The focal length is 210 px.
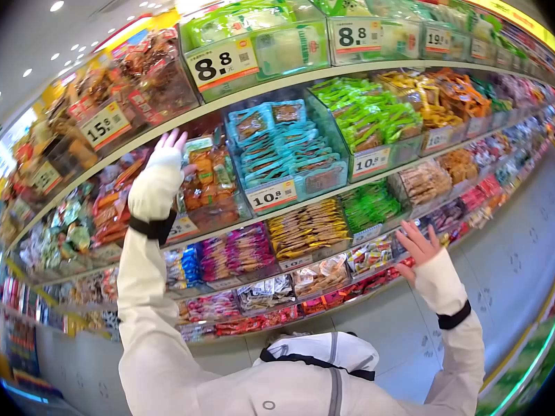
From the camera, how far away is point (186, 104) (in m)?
0.29

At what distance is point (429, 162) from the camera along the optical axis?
2.020 feet

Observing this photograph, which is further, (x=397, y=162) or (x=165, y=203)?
(x=397, y=162)

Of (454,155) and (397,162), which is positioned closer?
(397,162)

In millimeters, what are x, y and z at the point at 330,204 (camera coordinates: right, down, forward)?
(155, -9, 611)

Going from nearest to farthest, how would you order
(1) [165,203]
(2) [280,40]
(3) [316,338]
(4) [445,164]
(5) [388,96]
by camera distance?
(2) [280,40] < (1) [165,203] < (5) [388,96] < (3) [316,338] < (4) [445,164]

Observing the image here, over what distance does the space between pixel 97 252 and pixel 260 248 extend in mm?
443

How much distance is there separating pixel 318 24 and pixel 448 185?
0.65 meters

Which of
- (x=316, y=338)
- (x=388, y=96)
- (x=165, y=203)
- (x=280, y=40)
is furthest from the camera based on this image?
(x=316, y=338)

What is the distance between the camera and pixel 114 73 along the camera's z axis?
207 millimetres

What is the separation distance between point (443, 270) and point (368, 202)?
413 millimetres

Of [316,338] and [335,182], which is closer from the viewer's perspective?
[335,182]

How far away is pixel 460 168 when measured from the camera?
0.56 m

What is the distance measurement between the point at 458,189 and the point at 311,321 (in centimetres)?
113.8

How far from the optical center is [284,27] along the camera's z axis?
217 millimetres

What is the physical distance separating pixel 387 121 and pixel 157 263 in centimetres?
50.0

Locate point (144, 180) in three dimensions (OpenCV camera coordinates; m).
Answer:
(-0.200, -0.040, 0.275)

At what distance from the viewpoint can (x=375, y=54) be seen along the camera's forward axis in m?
0.27

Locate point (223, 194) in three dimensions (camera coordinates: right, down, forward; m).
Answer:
(-0.104, -0.025, 0.399)

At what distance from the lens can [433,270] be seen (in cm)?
25.3

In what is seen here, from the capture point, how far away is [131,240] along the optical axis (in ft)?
0.88

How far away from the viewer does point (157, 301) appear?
10.84 inches

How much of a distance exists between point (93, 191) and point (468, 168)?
1274mm
